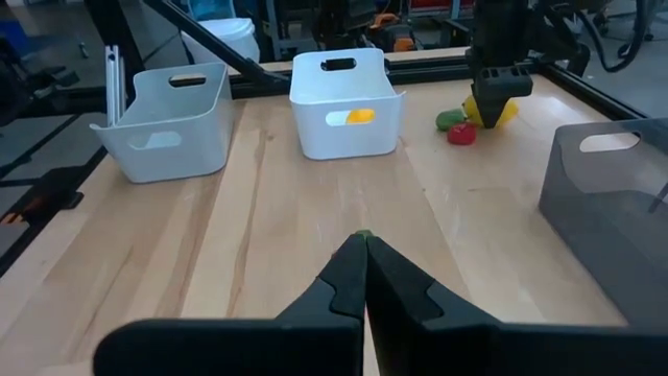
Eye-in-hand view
How far does the dark grey translucent plastic bin at [599, 215] sit from the gripper fingertips (cm)? No need to be exact. Leave out the unit.
24
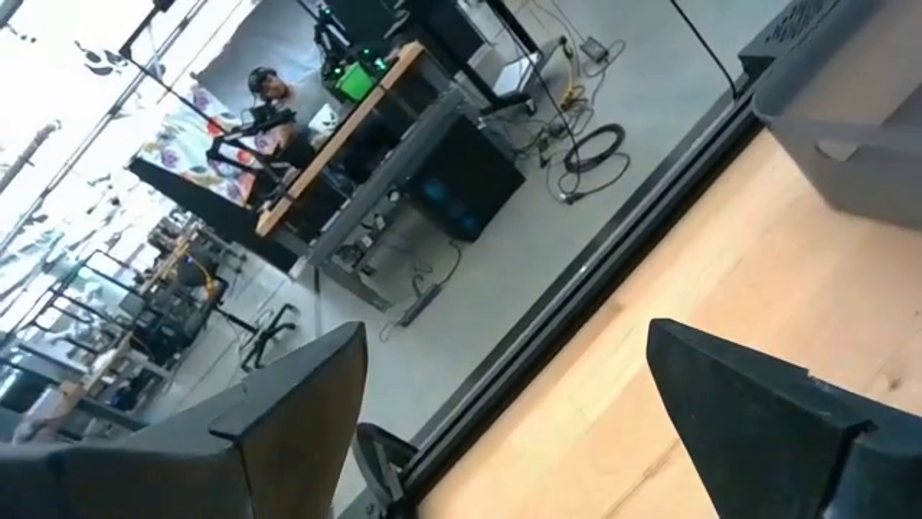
How far does the grey bin at [837, 103] sit from the gripper fingertips (cm)? No need to be exact. Leave out the unit.
28
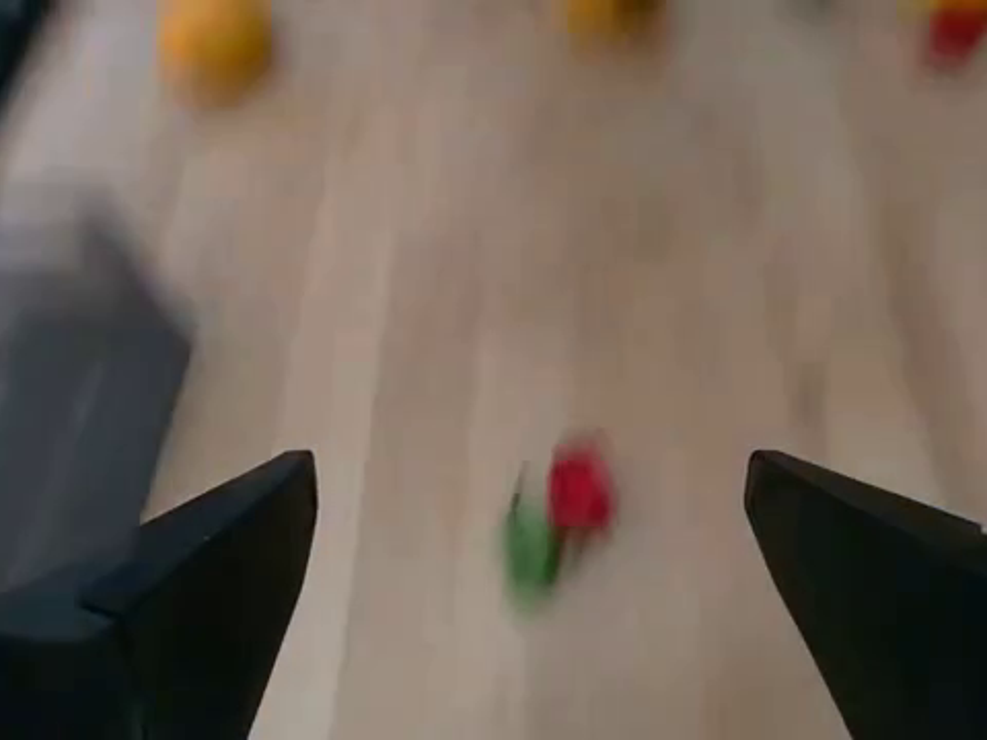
How far does the yellow lemon at [237, 50] sit from the gripper fingertips (cm)? No need to be exact. Leave out the unit.
41
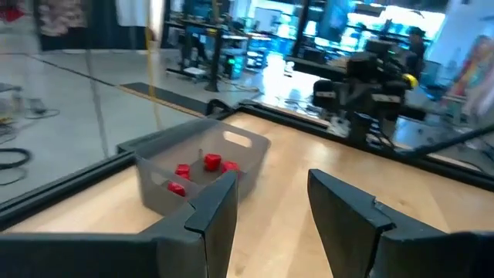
How far does the dark grey translucent plastic bin at [203, 136] sit from the gripper fingertips (cm)? No need to be exact. Leave out the unit.
38
